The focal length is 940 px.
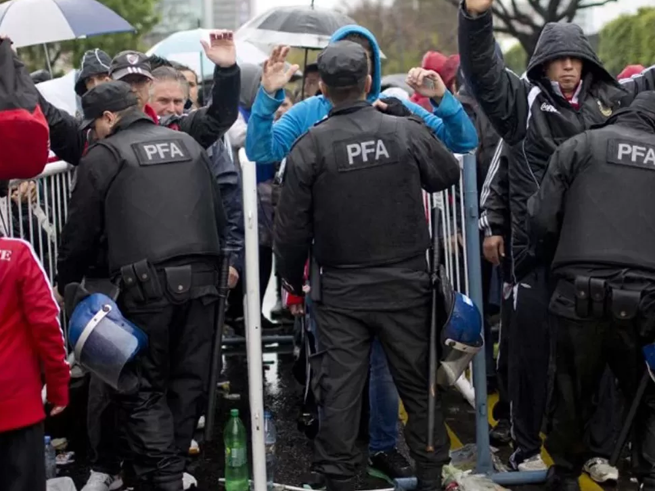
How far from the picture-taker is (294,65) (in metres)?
5.04

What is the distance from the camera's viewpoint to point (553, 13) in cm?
2996

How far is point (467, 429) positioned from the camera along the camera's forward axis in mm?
5931

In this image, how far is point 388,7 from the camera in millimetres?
54875

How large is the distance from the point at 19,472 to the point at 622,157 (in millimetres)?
2912

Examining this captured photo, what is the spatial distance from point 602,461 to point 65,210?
3.51 metres

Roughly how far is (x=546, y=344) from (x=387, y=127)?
154 centimetres

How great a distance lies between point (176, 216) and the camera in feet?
14.2

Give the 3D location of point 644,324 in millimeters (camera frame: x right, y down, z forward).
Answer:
(1390, 345, 4124)

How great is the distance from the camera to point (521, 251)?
496 cm

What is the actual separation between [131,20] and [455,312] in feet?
113

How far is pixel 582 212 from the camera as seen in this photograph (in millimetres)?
4208

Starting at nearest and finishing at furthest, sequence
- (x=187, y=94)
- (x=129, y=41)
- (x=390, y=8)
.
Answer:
(x=187, y=94) → (x=129, y=41) → (x=390, y=8)

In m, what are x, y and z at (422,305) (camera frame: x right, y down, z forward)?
(0.45, 0.28, 4.40)

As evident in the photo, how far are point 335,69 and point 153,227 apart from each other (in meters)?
1.10

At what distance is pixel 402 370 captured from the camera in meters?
4.43

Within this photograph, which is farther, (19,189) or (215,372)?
(19,189)

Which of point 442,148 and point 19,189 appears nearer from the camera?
point 442,148

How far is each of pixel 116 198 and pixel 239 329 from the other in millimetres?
4018

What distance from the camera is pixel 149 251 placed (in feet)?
14.1

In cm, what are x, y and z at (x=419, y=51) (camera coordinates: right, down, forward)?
(509, -1069, 5164)

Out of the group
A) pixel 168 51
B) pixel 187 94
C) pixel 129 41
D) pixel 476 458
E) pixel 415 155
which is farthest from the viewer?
pixel 129 41
